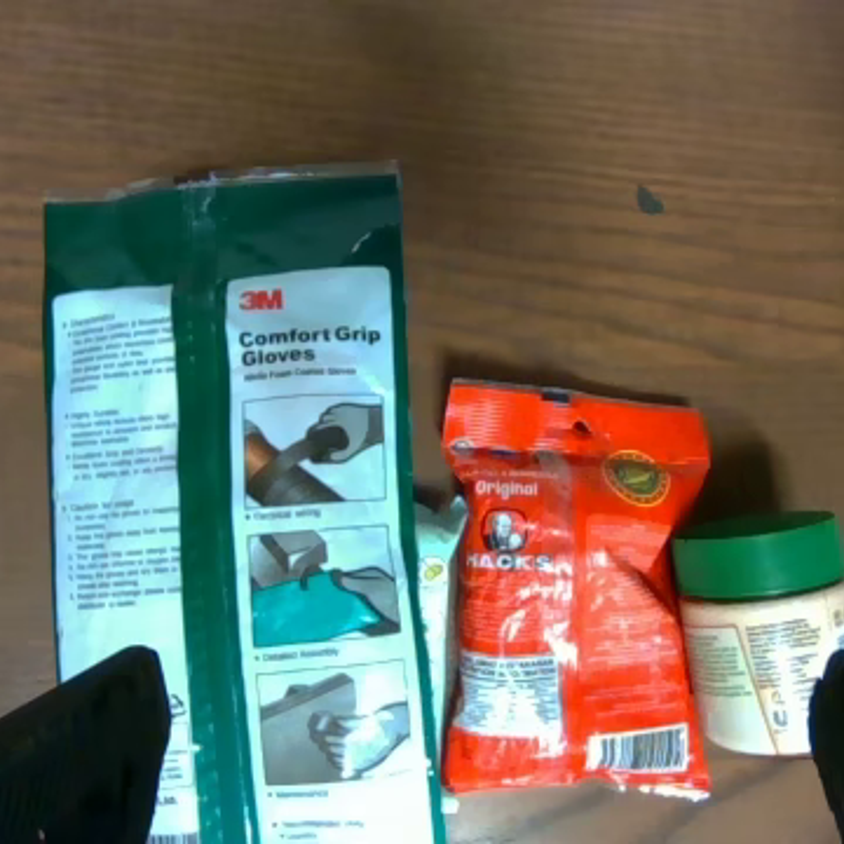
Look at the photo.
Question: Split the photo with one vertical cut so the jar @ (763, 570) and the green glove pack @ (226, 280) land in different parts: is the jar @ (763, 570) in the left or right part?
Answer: right

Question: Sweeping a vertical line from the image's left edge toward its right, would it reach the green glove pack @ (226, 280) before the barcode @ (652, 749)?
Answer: yes

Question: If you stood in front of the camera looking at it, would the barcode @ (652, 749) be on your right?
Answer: no

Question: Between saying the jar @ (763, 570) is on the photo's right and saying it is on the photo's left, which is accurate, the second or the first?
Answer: the first

